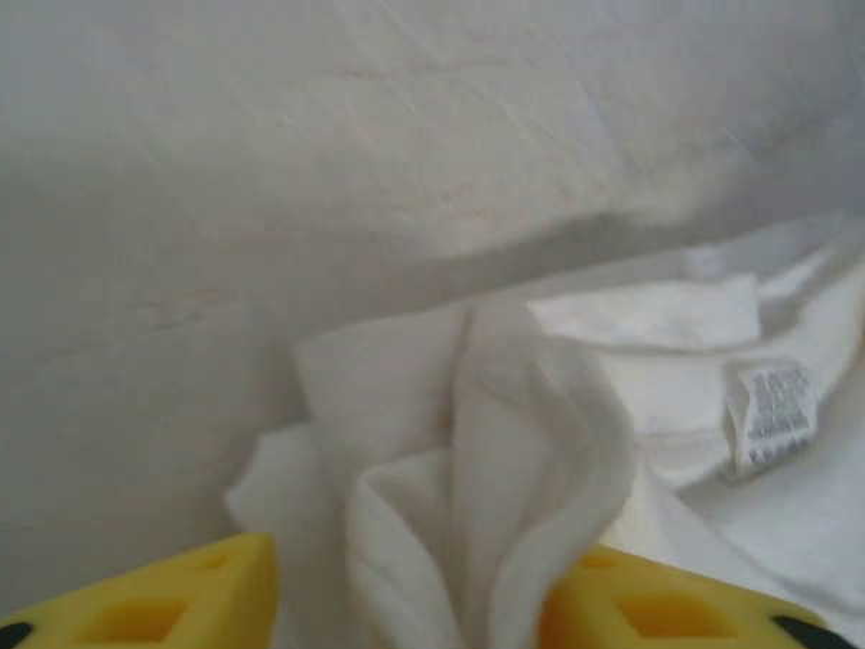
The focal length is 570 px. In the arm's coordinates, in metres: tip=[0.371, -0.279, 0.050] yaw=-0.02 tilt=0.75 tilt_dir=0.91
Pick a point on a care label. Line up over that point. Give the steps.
Care label: pixel (773, 403)
Spot straight below the gripper: (399, 563)
Offset right in the image ≈ 0.095 m
Offset up in the image ≈ 0.027 m
Image right, in the arm's axes = (cos(yaw), sin(yaw)) = (cos(-0.02), sin(-0.02)) = (1.000, -0.020)
Image up, in the arm's axes = (-sin(yaw), cos(yaw)) = (0.020, 1.000)
Move = offset right × image right + offset up × image up = 0.095 × (1.000, -0.020) + 0.027 × (0.020, 1.000) = (0.096, 0.025) m
Goal = tip + move = (0.371, -0.279) + (0.096, 0.025) = (0.467, -0.254) m
Length of the move = √(0.096² + 0.025²) = 0.099 m
Lined up already (within 0.02 m)? 0.099 ≥ 0.02, so no
